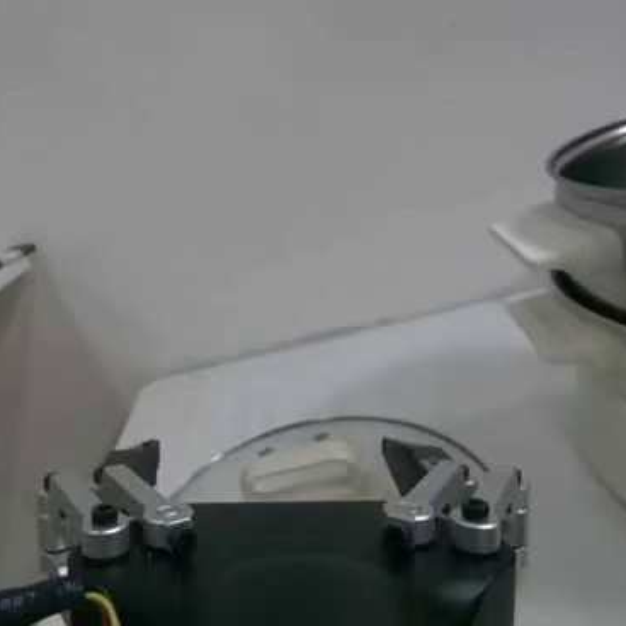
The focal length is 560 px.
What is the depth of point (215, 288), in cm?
72.2
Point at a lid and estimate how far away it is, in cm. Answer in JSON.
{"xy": [315, 460], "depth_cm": 39.4}
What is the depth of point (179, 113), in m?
0.651
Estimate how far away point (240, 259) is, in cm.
70.7
